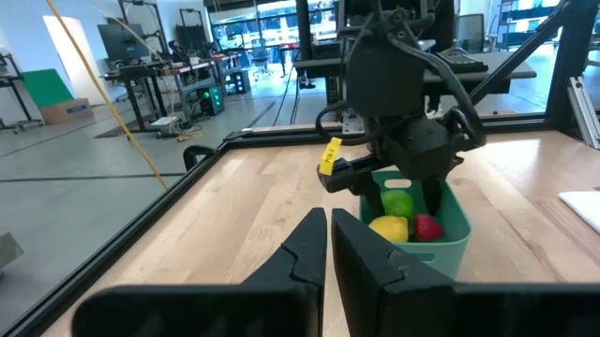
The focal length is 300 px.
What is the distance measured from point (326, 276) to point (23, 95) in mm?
6243

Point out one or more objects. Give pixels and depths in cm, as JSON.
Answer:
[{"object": "tub", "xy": [441, 252], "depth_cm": 25.9}]

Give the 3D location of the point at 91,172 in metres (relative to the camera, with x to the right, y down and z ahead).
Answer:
(-2.087, 0.015, 2.977)

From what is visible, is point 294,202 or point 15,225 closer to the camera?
point 294,202

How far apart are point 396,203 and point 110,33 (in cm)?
414.1

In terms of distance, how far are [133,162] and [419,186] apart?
3332 millimetres

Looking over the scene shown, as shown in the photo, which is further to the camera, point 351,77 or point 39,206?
point 39,206

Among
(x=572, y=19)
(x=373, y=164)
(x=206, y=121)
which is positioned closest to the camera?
(x=373, y=164)

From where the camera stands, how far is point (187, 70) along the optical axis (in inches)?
152.58

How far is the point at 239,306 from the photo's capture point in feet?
0.12

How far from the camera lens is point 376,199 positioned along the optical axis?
329mm

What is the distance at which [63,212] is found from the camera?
2258 millimetres

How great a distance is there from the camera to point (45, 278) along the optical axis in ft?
5.21

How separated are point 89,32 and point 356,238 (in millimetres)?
5442

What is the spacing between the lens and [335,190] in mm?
310

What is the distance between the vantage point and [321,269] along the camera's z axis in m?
0.07

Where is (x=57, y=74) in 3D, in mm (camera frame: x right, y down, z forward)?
(-3765, -1492, 4621)

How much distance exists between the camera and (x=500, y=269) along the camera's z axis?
299mm
